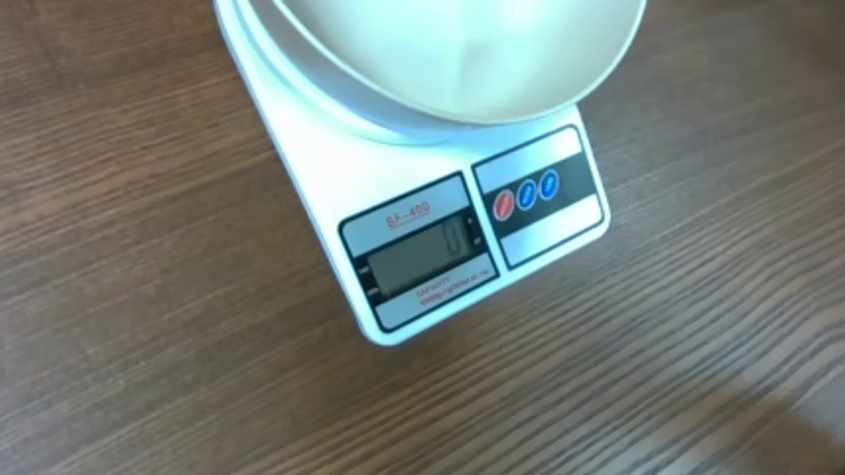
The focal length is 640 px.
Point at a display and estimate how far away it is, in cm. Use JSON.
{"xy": [434, 249], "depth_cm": 30.2}
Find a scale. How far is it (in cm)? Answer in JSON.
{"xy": [452, 209], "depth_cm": 30.4}
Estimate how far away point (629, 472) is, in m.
0.370
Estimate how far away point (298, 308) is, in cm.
29.4
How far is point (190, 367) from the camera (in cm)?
27.4
